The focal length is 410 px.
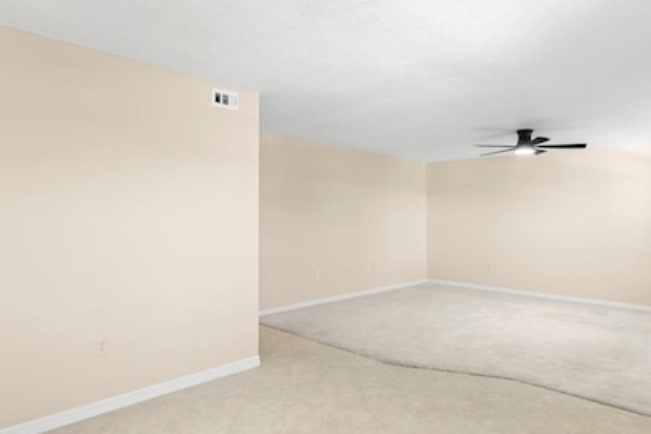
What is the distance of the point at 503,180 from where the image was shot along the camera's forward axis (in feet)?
25.8

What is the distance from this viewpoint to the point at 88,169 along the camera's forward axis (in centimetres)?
297

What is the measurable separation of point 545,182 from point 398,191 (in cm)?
265

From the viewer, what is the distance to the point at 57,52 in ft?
9.39

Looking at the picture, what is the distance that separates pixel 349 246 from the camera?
736cm

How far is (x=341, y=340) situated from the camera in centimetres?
474

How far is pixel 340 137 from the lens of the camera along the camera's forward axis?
6283mm

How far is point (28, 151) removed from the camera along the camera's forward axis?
2740mm

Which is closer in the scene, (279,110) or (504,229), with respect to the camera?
(279,110)

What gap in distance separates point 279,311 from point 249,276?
2456 mm

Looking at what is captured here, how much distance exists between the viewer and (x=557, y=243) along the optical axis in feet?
23.5

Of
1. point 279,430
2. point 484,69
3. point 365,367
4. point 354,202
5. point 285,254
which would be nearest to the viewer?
point 279,430

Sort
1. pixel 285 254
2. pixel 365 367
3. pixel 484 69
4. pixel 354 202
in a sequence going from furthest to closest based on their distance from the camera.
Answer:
pixel 354 202, pixel 285 254, pixel 365 367, pixel 484 69

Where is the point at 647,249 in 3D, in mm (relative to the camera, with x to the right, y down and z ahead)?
(4939, 512, 6262)

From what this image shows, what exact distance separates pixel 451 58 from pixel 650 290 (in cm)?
559

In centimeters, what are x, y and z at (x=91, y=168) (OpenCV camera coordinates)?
(-167, -34, 299)

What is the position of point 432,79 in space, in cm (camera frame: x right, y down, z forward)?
(93, -118, 356)

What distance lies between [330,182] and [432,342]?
10.8 feet

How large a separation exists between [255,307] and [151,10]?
259 cm

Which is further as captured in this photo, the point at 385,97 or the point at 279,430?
the point at 385,97

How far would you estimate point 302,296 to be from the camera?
21.5 feet

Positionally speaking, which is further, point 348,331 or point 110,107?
point 348,331

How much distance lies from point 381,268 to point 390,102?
14.0ft
